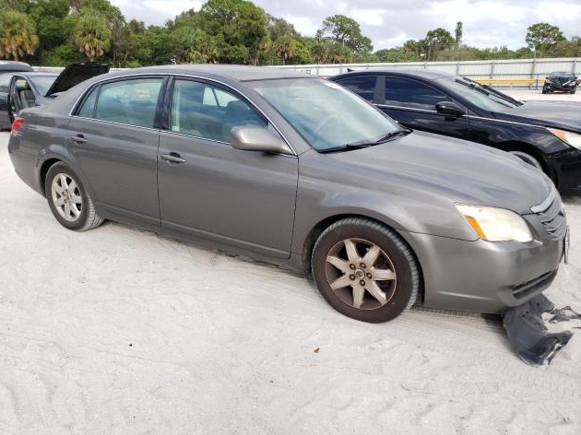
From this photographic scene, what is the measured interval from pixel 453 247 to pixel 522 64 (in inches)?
1370

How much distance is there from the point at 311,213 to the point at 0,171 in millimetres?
6527

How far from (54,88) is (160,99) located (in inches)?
255

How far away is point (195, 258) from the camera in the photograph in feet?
14.0

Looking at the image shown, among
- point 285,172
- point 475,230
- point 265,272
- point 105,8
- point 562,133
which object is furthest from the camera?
point 105,8

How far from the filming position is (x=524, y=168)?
3594mm

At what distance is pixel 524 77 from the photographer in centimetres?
3300

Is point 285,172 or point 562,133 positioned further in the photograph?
point 562,133

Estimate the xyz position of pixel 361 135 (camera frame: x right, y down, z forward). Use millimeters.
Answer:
(535, -611, 3744)

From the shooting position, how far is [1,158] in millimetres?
8869

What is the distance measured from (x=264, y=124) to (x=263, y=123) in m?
0.01

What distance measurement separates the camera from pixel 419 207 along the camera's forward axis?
115 inches

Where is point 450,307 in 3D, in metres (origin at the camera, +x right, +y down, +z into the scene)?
(0.97, 0.55, 3.03)

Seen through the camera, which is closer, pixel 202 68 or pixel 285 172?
pixel 285 172

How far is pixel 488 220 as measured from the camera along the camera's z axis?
283cm

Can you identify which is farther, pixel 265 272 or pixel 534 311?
pixel 265 272

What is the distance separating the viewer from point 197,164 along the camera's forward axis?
3.67 metres

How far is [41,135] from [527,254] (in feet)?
14.1

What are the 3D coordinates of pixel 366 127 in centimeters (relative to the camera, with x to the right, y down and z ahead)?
(60, -70, 392)

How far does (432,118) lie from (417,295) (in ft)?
11.8

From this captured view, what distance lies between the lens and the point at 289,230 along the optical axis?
3375 mm

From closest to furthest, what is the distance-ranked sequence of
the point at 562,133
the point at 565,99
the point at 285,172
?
the point at 285,172
the point at 562,133
the point at 565,99

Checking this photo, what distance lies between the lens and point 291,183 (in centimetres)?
330
